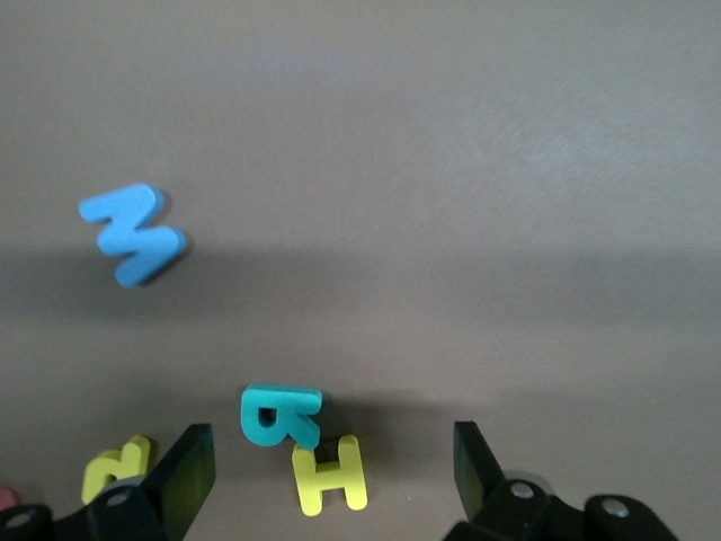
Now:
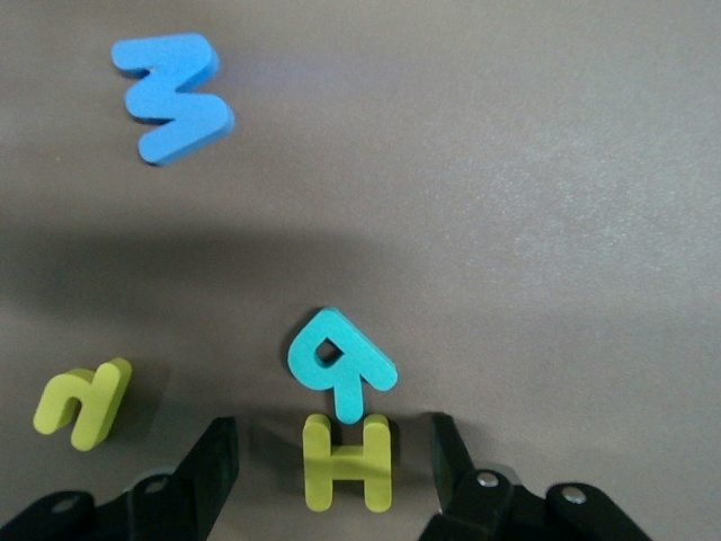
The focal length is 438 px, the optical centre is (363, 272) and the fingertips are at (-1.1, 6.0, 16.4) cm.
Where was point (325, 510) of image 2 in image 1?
[317, 514]
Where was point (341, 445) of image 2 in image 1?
[324, 462]
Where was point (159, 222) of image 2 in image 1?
[145, 330]
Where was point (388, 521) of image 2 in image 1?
[374, 513]
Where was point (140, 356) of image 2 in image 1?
[152, 431]
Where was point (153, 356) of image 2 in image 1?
[162, 430]
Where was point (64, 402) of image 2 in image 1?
[103, 480]
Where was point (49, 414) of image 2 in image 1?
[92, 490]
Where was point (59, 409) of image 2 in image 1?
[99, 486]
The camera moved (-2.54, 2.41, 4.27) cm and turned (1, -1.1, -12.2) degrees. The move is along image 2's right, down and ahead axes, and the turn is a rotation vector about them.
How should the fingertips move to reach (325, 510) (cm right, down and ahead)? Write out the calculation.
Match in image 1: (317, 514)
Lens distortion: small
Corrected for the turn = (317, 514) rotated by (-1, 1.1, 12.2) degrees = (274, 509)
Disparity in x = 274 − 325 = -51 px
Pixels from centre = 274 − 363 = -89 px
Depth = (focal length × move right − pixels from centre × move ahead) / disparity = (438 × (-2.54) − (-89) × 4.27) / (-51) = (-1112.52 − (-380.03)) / (-51) = -732.49 / (-51) = 14.4 cm
Right of the camera = (x − centre x) × depth / focal length = (325 − 363) × 14.4 / 438 = -1.2 cm
Down from the camera = (y − centre y) × depth / focal length = (510 − 272) × 14.4 / 438 = 7.8 cm
From the fingertips = (right, down, depth) − fingertips = (-1.2, 7.8, 14.4) − (-1.1, 6.0, 16.4) = (-0.1, 1.8, -2.0) cm
Would the fingertips close on that exact spot? maybe
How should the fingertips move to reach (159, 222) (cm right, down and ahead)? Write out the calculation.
Match in image 1: (145, 330)
Lens distortion: small
Corrected for the turn = (145, 330) rotated by (-1, 1.1, 12.2) degrees = (147, 291)
Disparity in y = 291 − 222 = 69 px
Pixels from centre = 291 − 272 = 19 px
Depth = (focal length × move down − pixels from centre × move ahead) / disparity = (438 × 2.41 − 19 × 4.27) / 69 = (1055.58 − 81.13) / 69 = 974.45 / 69 = 14.1 cm
Right of the camera = (x − centre x) × depth / focal length = (159 − 363) × 14.1 / 438 = -6.6 cm
Down from the camera = (y − centre y) × depth / focal length = (222 − 272) × 14.1 / 438 = -1.6 cm
From the fingertips = (right, down, depth) − fingertips = (-6.6, -1.6, 14.1) − (-1.1, 6.0, 16.4) = (-5.5, -7.6, -2.3) cm
Would the fingertips close on that exact spot? no
